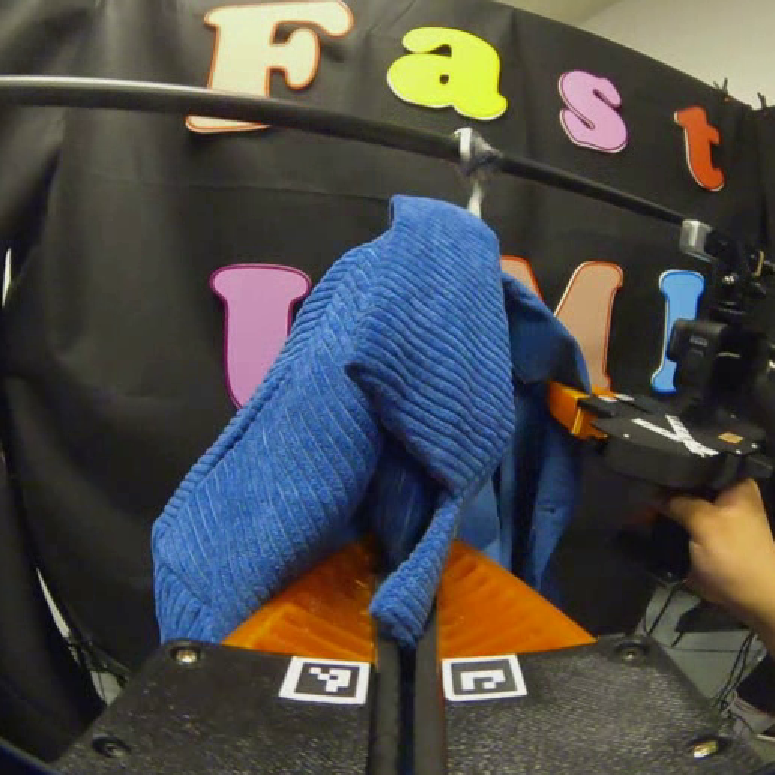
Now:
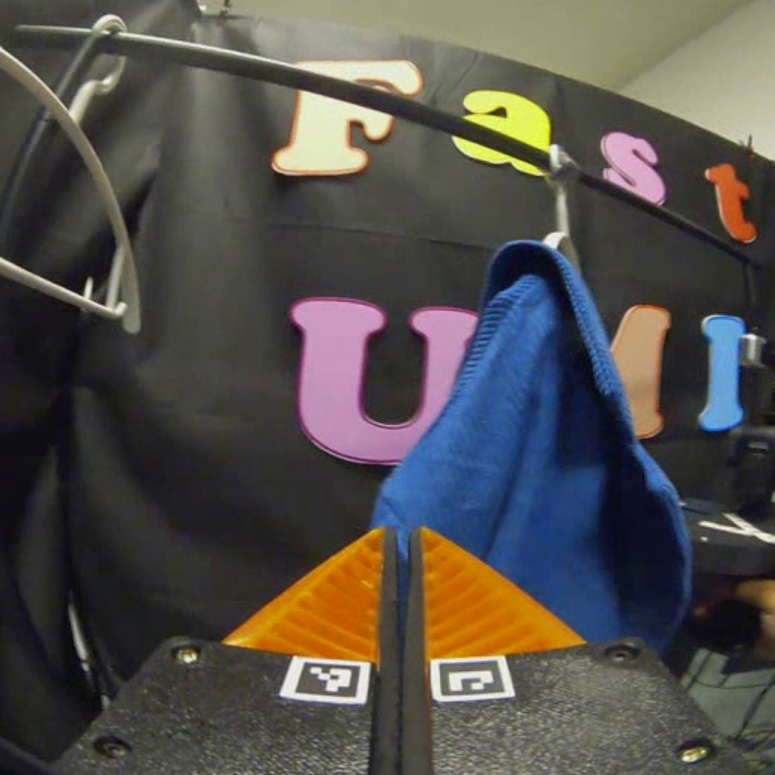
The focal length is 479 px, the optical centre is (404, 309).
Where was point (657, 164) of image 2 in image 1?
[619, 106]
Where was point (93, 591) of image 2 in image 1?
[59, 575]
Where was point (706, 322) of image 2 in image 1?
[663, 277]
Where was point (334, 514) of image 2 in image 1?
hidden
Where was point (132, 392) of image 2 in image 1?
[60, 380]
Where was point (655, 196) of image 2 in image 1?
[615, 141]
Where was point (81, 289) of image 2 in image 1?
out of view
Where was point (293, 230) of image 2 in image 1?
[211, 192]
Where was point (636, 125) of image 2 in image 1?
[598, 63]
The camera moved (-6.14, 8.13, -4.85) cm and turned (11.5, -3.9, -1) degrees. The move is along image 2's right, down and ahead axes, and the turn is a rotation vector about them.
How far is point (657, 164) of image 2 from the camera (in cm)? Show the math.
In image 1: (619, 106)
Lens distortion: too large to triangulate
Depth: about 100.5 cm
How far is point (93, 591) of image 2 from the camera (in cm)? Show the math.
In image 1: (59, 575)
Lens distortion: too large to triangulate
Depth: about 47.0 cm
